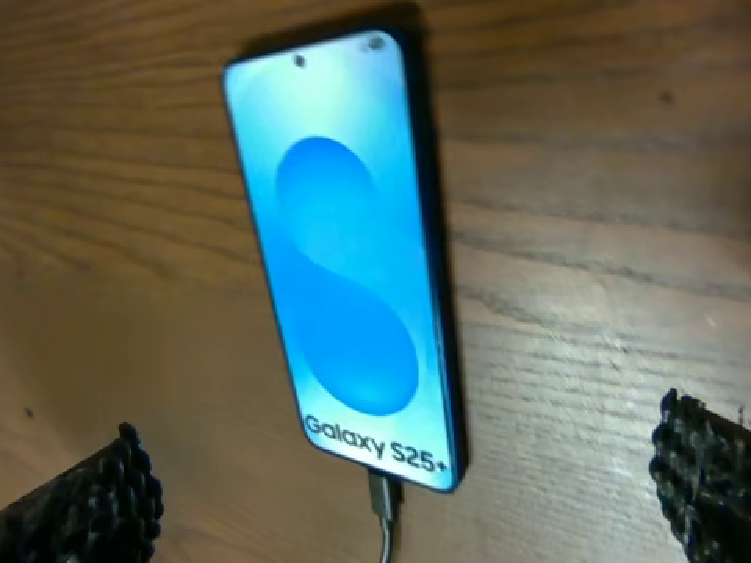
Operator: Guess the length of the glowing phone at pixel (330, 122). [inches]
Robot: 6.1 inches
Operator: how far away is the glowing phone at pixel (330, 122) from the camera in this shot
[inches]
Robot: 6.0 inches
